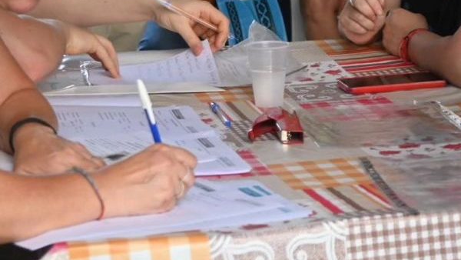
the red smartphone distance from lens: 1.98 metres.
estimated 3D distance, the printed form at [188, 214] to the phone case at [390, 86]: 0.54 metres.
estimated depth of the phone case: 1.97 metres.
estimated depth of the printed form at [188, 214]: 1.50 metres.
the spot at pixel [456, 238] depth estimate: 1.51 metres.
